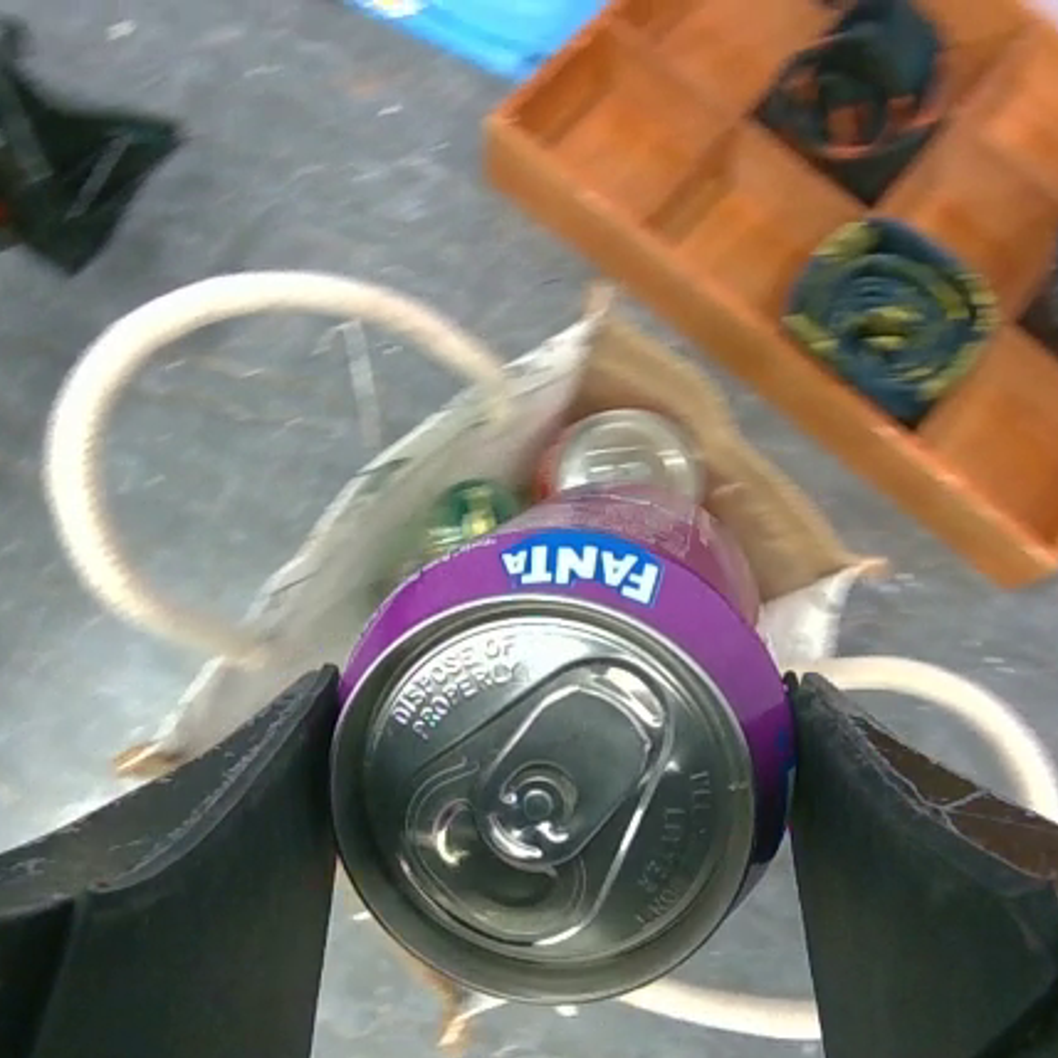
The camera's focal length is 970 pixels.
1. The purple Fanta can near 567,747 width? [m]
0.062 metres, roughly.
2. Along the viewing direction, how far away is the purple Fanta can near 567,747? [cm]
It's 11.7 centimetres away.
